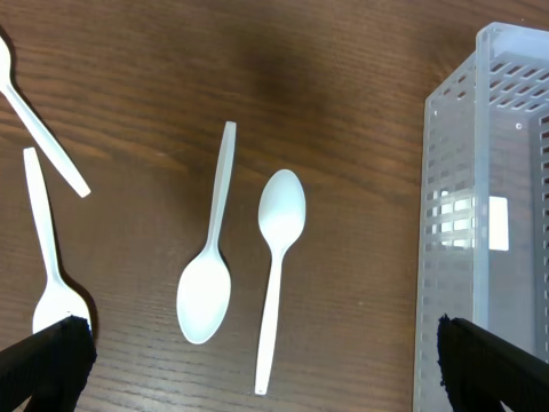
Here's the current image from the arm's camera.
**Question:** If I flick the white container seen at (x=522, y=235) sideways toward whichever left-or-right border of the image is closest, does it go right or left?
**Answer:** right

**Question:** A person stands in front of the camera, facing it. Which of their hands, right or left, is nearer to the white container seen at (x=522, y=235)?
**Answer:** left

